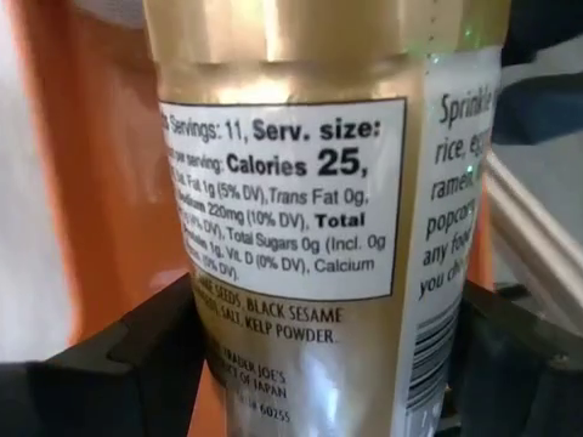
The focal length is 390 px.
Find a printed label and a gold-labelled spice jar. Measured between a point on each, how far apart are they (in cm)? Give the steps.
Printed label: pixel (253, 328), depth ≈ 7.2 cm
Gold-labelled spice jar: pixel (303, 182), depth ≈ 6.0 cm
Difference in the image plane ≈ 2.7 cm
Depth difference = 7.2 − 6.0 = 1.2 cm
Distance = √(difference in the image plane² + depth difference²) = √(2.7² + 1.2²) = 3.0 cm
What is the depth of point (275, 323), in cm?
7.0
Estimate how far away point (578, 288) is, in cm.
15.1
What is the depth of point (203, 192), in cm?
6.9
